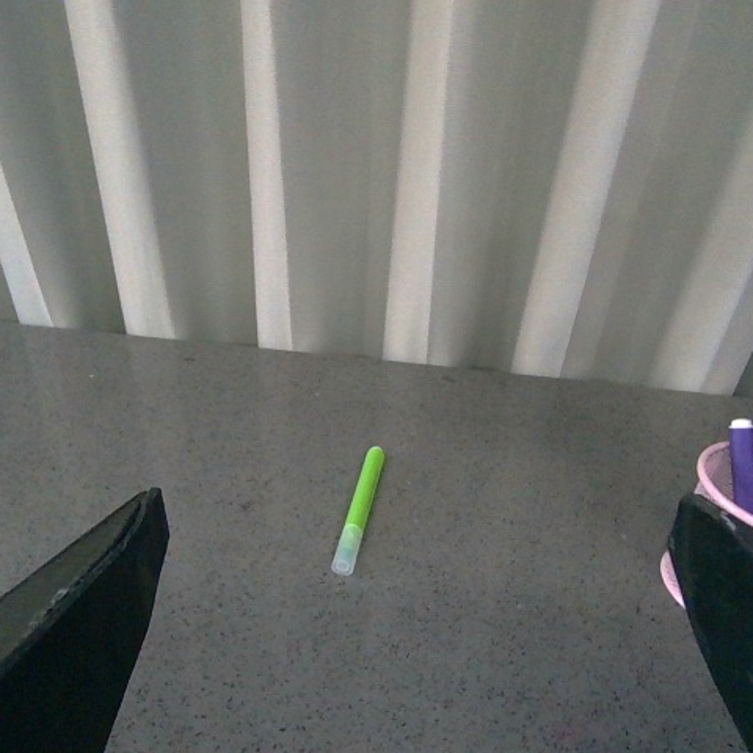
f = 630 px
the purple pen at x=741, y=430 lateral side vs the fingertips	right
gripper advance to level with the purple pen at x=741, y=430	264 millimetres
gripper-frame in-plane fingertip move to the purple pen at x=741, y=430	247 millimetres to the right and 162 millimetres down
